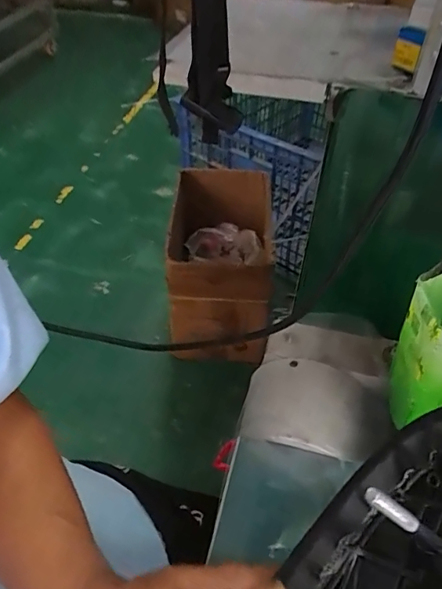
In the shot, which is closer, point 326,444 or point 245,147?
point 326,444

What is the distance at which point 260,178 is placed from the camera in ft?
4.009

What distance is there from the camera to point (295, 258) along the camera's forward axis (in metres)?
1.584

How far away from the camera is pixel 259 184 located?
123.7 cm

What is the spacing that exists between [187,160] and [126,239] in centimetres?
37.0

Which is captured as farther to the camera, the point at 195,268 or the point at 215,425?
the point at 215,425

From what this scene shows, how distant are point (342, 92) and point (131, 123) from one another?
1.803 metres

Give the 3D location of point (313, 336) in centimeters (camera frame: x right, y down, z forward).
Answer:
(7.8, 3.5, 37.8)

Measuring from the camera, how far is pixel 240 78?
0.871 meters

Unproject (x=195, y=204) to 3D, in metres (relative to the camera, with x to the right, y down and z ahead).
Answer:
(-0.074, -0.262, 1.299)

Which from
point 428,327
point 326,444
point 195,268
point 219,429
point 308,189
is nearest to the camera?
point 428,327

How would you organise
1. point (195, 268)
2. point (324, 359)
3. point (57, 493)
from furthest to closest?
point (195, 268) > point (324, 359) > point (57, 493)

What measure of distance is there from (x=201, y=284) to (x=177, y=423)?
15.28 inches

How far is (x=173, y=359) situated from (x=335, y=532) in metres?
1.091

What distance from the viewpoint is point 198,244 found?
4.132 ft

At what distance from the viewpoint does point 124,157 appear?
2183mm

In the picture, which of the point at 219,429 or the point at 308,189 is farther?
the point at 308,189

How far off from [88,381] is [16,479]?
3.424 ft

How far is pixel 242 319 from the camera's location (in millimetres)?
1113

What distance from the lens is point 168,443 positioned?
1.161 m

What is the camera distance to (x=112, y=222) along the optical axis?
5.807 feet

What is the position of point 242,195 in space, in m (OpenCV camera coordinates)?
(0.062, -0.285, 1.289)

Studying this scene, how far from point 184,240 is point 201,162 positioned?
432 mm
